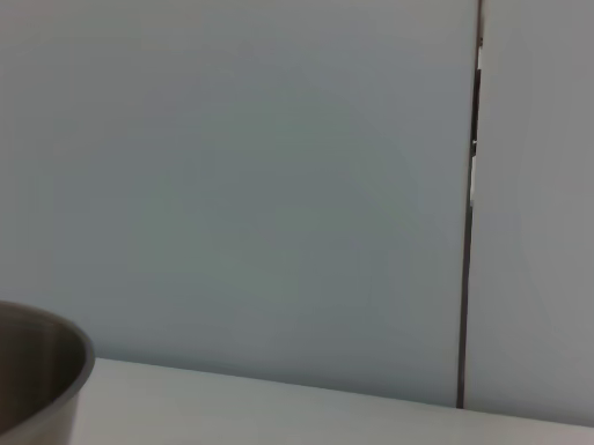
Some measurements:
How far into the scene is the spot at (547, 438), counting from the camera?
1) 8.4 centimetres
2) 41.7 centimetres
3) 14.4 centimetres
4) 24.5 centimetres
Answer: 2) 41.7 centimetres
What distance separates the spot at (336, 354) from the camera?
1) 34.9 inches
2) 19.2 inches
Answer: 2) 19.2 inches
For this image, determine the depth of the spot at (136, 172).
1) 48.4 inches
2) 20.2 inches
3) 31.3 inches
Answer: 2) 20.2 inches
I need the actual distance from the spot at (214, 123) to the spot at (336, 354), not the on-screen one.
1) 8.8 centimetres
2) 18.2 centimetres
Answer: 2) 18.2 centimetres
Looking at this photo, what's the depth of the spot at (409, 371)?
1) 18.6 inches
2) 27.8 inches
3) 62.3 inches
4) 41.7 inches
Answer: 1) 18.6 inches
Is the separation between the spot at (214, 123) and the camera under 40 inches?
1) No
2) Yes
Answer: 2) Yes
